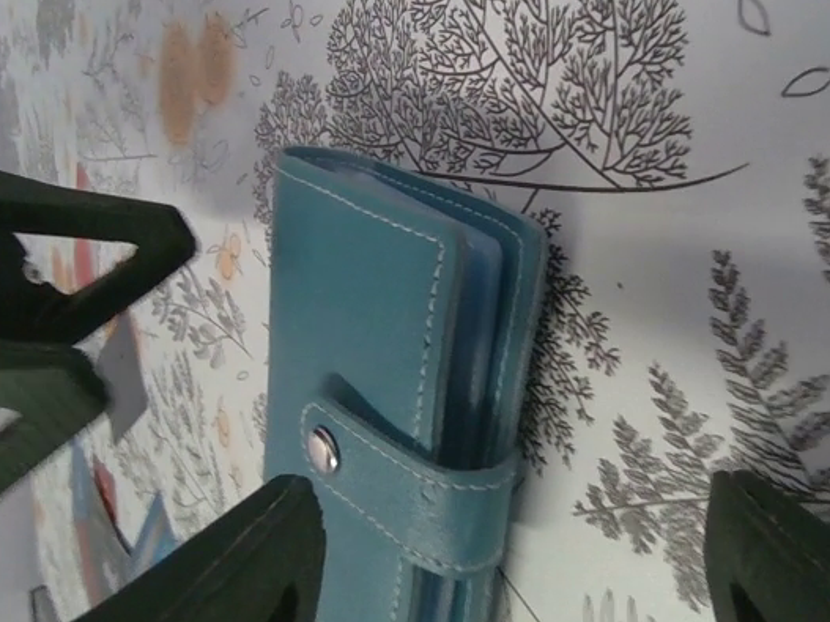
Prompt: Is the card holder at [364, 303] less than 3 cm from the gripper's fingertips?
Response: nope

